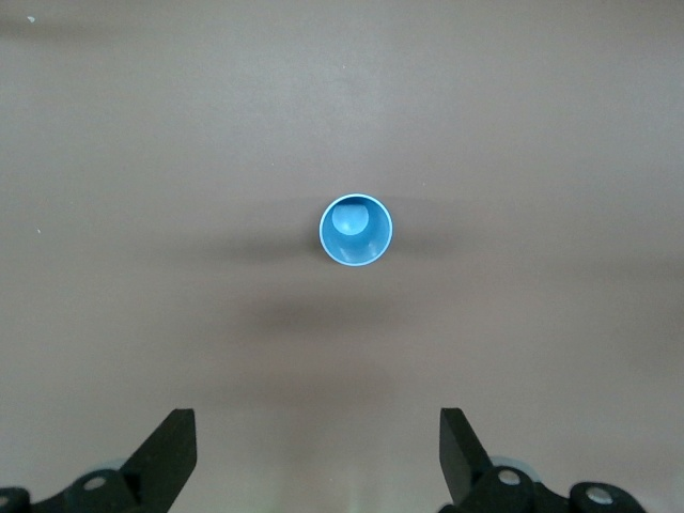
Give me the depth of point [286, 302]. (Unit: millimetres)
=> 576
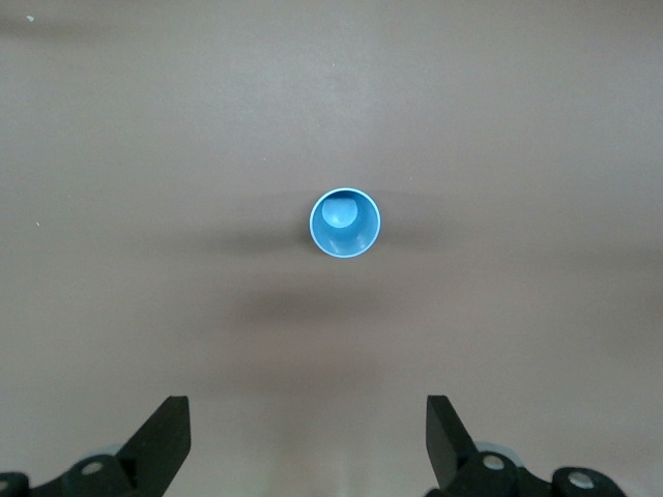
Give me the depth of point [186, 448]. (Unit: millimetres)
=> 154
